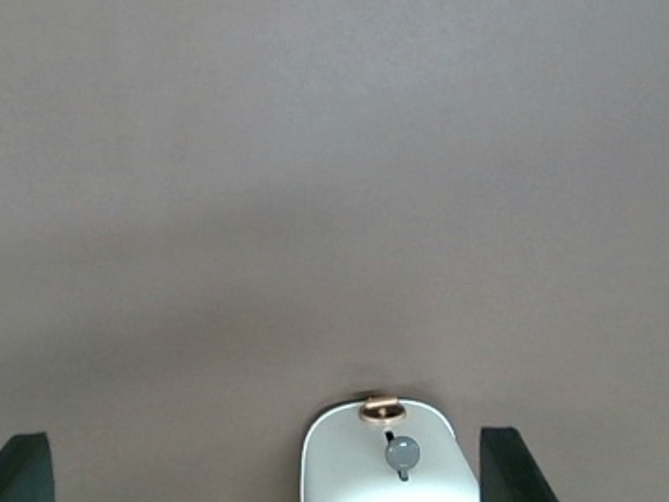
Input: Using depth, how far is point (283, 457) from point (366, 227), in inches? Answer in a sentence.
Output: The 3D distance between point (283, 457) and point (366, 227) comes to 8.6 in.
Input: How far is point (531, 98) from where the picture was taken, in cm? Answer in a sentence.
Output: The z-distance from the camera to point (531, 98) is 61.6 cm.
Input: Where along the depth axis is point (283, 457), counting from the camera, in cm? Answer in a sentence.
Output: Point (283, 457) appears at a camera distance of 66.4 cm.
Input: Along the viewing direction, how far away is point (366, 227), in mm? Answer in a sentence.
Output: Along the camera's viewing axis, point (366, 227) is 628 mm out.
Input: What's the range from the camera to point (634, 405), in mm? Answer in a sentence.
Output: The depth of point (634, 405) is 669 mm.
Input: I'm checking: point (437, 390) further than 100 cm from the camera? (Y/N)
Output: N.
